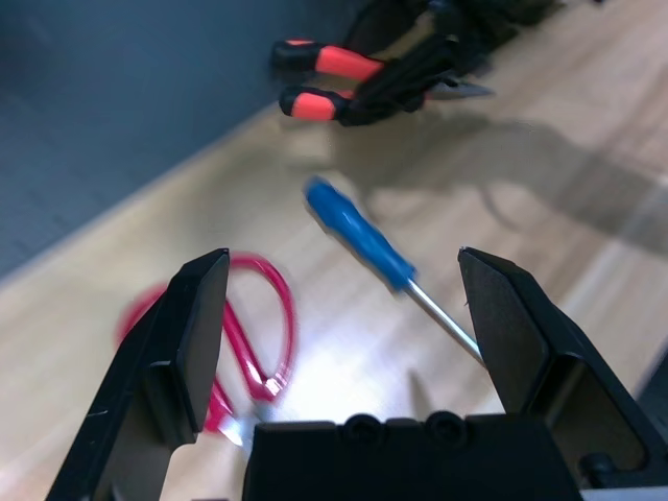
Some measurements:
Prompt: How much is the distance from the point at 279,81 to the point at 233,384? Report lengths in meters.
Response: 0.229 meters

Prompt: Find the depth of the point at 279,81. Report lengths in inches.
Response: 12.8 inches

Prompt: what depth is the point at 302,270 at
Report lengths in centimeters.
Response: 28.2 centimeters

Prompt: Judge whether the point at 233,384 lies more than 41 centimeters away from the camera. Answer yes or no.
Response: no

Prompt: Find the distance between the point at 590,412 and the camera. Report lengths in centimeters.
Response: 7.7 centimeters

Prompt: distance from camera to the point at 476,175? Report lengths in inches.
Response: 12.5 inches

